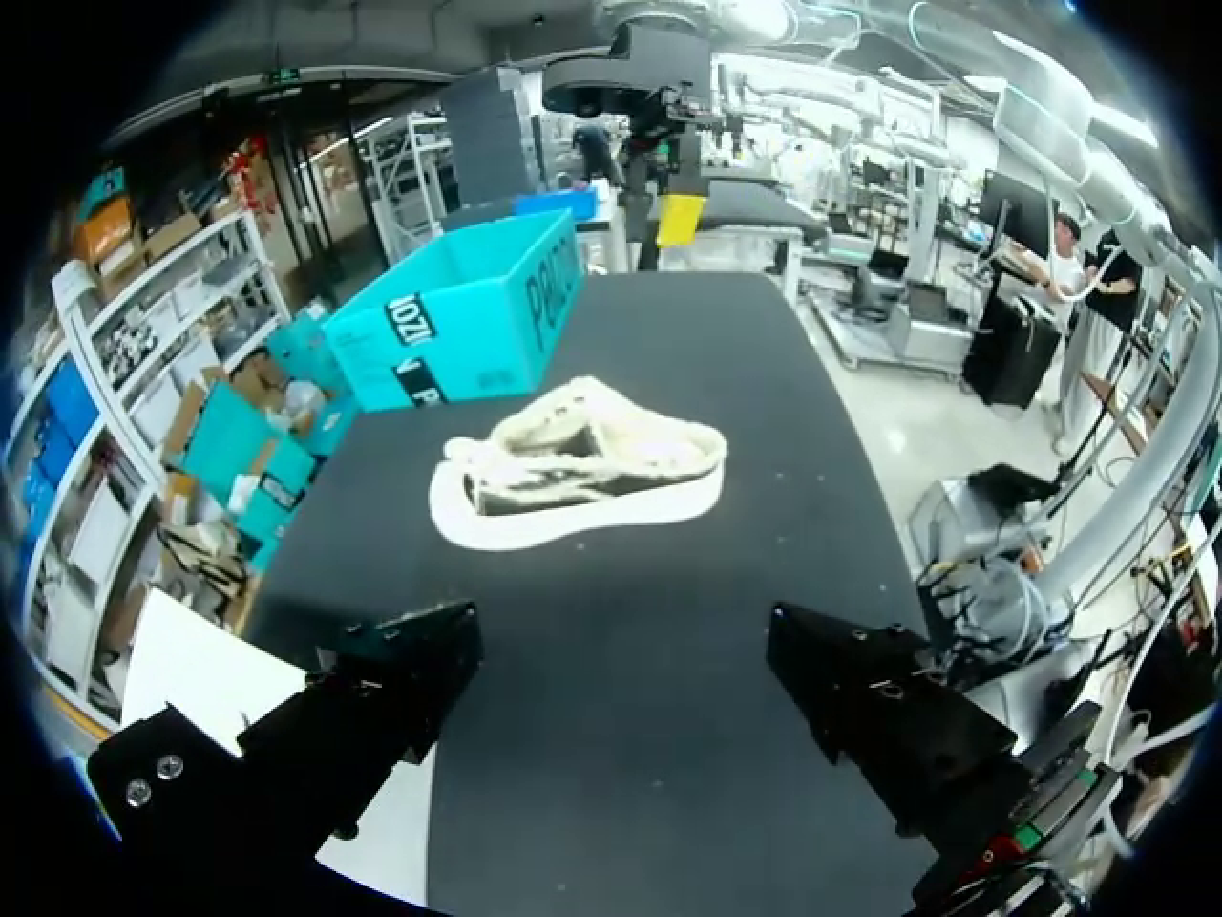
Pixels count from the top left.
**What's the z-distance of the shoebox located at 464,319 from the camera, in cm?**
40.9 centimeters

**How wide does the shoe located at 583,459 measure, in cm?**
12.2 centimeters

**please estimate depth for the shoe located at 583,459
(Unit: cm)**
27.6 centimeters

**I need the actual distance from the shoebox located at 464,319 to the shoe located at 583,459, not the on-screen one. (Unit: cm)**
25.8 centimeters

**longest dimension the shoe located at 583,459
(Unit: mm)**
257 millimeters

